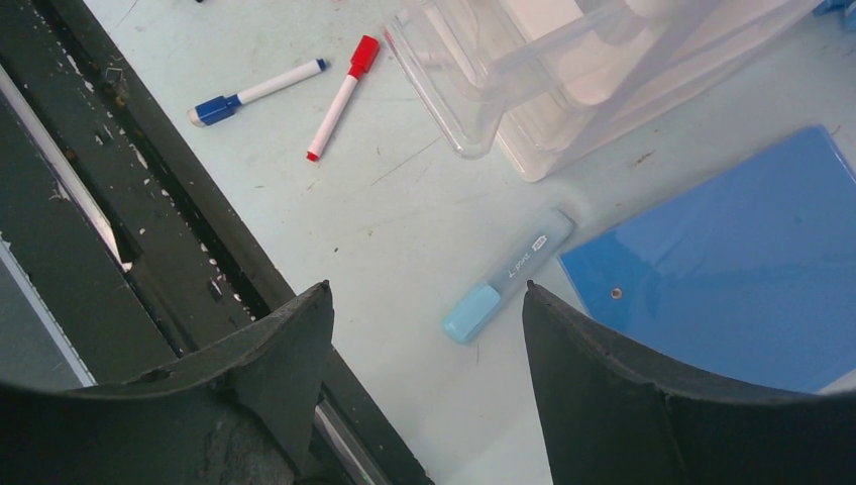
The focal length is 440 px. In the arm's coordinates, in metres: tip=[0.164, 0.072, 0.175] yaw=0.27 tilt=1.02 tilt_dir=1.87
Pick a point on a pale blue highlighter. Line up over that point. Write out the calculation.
Pale blue highlighter: at (533, 248)
Spot straight below the gripper: (438, 295)
Offset right in the picture ~ 0.067 m
Offset up in the picture ~ 0.033 m
Picture right, in the arm's axes = (cos(yaw), sin(yaw)) = (cos(0.27), sin(0.27)) = (0.964, 0.267)
Picture up, in the arm's axes = (-sin(yaw), cos(yaw)) = (-0.267, 0.964)
Move = offset right * picture right + offset up * picture up = 0.067 * (0.964, 0.267) + 0.033 * (-0.267, 0.964) = (0.056, 0.050) m
New position = tip + move = (0.164, 0.072) + (0.056, 0.050) = (0.220, 0.122) m
Distance to move = sqrt(0.056**2 + 0.050**2) = 0.075 m
Lined up already (within 0.02 m)? 0.075 >= 0.02, so no
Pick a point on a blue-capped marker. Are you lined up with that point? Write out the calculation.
Blue-capped marker: at (218, 108)
Spot straight below the gripper: (438, 295)
Offset right in the picture ~ -0.168 m
Offset up in the picture ~ 0.140 m
Picture right, in the arm's axes = (cos(yaw), sin(yaw)) = (cos(0.27), sin(0.27)) = (0.964, 0.267)
Picture up, in the arm's axes = (-sin(yaw), cos(yaw)) = (-0.267, 0.964)
Move = offset right * picture right + offset up * picture up = -0.168 * (0.964, 0.267) + 0.140 * (-0.267, 0.964) = (-0.199, 0.090) m
New position = tip + move = (0.164, 0.072) + (-0.199, 0.090) = (-0.035, 0.162) m
Distance to move = sqrt((-0.199)**2 + 0.090**2) = 0.218 m
Lined up (within 0.02 m)? 0.218 >= 0.02, so no
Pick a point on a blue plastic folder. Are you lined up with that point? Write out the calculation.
Blue plastic folder: at (718, 278)
Spot straight below the gripper: (438, 295)
Offset right in the picture ~ 0.194 m
Offset up in the picture ~ 0.013 m
Picture right, in the arm's axes = (cos(yaw), sin(yaw)) = (cos(0.27), sin(0.27)) = (0.964, 0.267)
Picture up, in the arm's axes = (-sin(yaw), cos(yaw)) = (-0.267, 0.964)
Move = offset right * picture right + offset up * picture up = 0.194 * (0.964, 0.267) + 0.013 * (-0.267, 0.964) = (0.184, 0.064) m
New position = tip + move = (0.164, 0.072) + (0.184, 0.064) = (0.348, 0.136) m
Distance to move = sqrt(0.184**2 + 0.064**2) = 0.195 m
Lined up (within 0.02 m)? 0.195 >= 0.02, so no
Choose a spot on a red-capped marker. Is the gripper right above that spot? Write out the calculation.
Red-capped marker: at (366, 51)
Spot straight below the gripper: (438, 295)
Offset right in the picture ~ -0.055 m
Offset up in the picture ~ 0.184 m
Picture right, in the arm's axes = (cos(yaw), sin(yaw)) = (cos(0.27), sin(0.27)) = (0.964, 0.267)
Picture up, in the arm's axes = (-sin(yaw), cos(yaw)) = (-0.267, 0.964)
Move = offset right * picture right + offset up * picture up = -0.055 * (0.964, 0.267) + 0.184 * (-0.267, 0.964) = (-0.102, 0.163) m
New position = tip + move = (0.164, 0.072) + (-0.102, 0.163) = (0.062, 0.235) m
Distance to move = sqrt((-0.102)**2 + 0.163**2) = 0.192 m
Lined up (within 0.02 m)? 0.192 >= 0.02, so no
